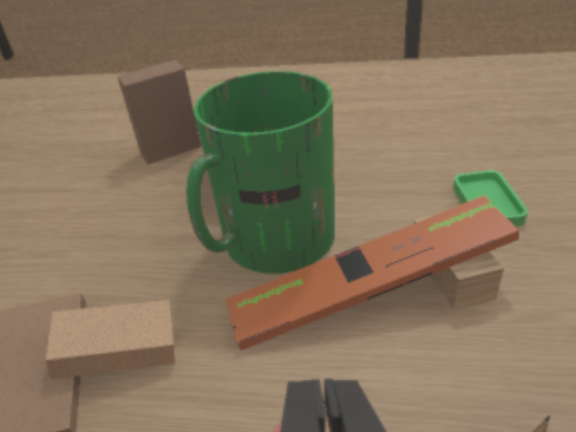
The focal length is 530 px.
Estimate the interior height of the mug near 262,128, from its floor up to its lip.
roughly 0.121m

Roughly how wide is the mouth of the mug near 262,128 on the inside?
roughly 0.094m

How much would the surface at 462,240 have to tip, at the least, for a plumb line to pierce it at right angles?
roughly 11°

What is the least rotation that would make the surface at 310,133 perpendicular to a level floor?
roughly 0°

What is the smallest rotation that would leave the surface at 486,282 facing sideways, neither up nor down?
roughly 1°

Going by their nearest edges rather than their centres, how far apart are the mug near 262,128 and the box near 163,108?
roughly 0.134m

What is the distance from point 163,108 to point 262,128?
roughly 0.149m

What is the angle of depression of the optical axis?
roughly 38°

